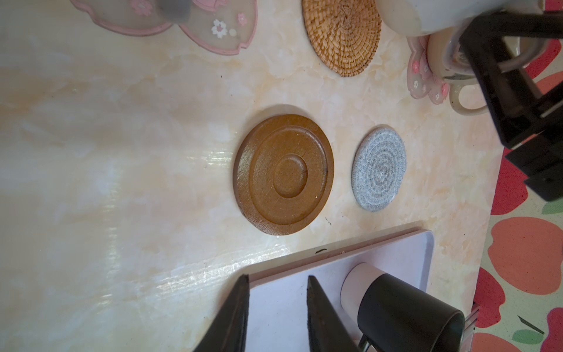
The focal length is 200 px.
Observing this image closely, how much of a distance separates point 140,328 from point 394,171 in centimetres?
32.0

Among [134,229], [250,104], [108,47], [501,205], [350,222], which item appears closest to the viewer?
[108,47]

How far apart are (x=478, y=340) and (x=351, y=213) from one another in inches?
30.53

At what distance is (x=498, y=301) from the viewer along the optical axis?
57.2cm

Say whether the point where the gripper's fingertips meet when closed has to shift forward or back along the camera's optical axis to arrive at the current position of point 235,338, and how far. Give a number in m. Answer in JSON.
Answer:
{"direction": "back", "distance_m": 0.027}

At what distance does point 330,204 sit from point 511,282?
28.21 inches

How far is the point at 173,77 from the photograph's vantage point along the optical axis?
0.464 ft

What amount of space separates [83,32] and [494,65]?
0.845 ft

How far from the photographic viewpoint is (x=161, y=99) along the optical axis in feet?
0.458

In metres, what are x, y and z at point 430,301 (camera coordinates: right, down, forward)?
(0.157, 0.124, 0.202)

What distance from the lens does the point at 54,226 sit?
12.2cm

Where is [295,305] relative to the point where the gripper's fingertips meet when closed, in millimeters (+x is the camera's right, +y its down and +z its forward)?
(22, 93, 133)

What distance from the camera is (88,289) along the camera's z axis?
135 mm

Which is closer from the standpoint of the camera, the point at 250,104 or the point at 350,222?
the point at 250,104

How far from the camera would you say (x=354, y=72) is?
21.9 centimetres

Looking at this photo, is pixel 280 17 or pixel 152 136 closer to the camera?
pixel 152 136

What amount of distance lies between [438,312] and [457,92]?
261 millimetres

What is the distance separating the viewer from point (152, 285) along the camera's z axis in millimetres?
154

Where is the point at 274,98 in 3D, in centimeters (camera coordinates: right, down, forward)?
(-0.3, -6.3, 18.1)

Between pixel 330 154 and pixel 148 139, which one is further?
pixel 330 154

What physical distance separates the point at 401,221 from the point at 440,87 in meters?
0.209

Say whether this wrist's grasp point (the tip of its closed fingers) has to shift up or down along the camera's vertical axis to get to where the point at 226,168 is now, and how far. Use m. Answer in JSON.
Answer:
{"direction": "up", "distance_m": 0.054}

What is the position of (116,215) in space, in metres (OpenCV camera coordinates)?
(-0.112, 0.028, 0.137)

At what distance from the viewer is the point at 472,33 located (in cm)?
13.5

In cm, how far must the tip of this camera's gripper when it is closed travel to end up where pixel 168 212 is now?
10.4

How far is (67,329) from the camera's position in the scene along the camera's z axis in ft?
0.435

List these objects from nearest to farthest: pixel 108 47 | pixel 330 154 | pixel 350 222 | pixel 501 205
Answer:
pixel 108 47 < pixel 330 154 < pixel 350 222 < pixel 501 205
